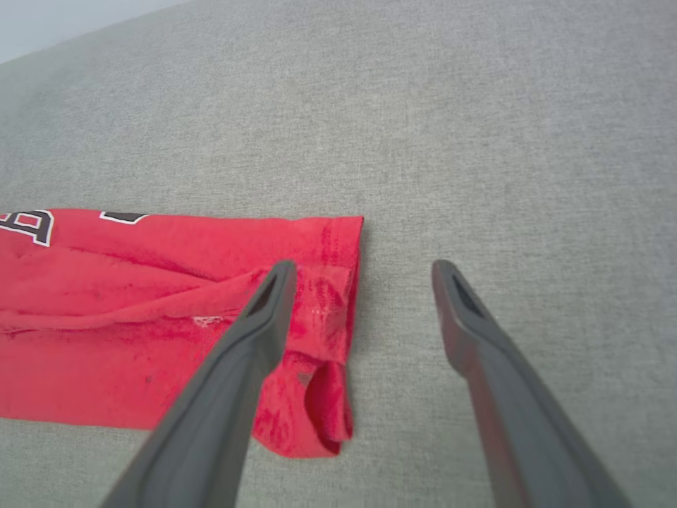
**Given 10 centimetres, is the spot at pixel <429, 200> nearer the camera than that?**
No.

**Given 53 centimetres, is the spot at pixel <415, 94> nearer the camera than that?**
Yes.

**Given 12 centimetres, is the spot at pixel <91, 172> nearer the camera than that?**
No.

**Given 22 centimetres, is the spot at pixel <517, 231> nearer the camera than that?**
Yes.

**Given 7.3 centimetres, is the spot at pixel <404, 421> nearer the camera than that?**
No.

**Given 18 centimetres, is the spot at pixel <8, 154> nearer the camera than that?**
No.

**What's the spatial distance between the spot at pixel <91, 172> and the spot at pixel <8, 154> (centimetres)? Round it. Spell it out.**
Fourteen centimetres.

